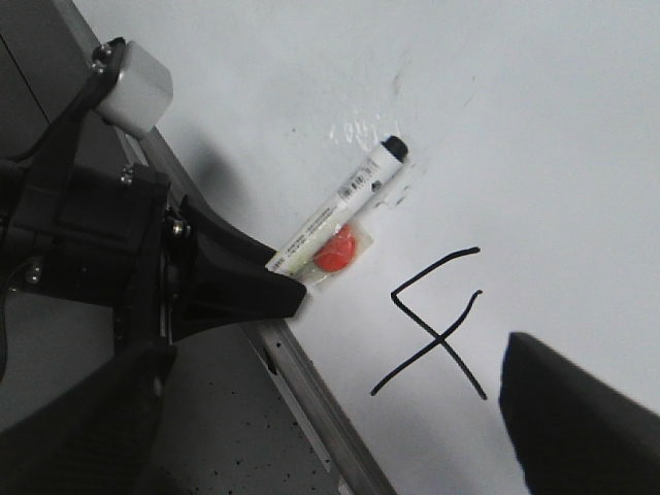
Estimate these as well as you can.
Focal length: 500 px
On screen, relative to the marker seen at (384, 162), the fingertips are lower.
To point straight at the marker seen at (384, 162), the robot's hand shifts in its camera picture up.
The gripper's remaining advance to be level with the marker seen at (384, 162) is 16.2 cm.
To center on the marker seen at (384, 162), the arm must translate right.
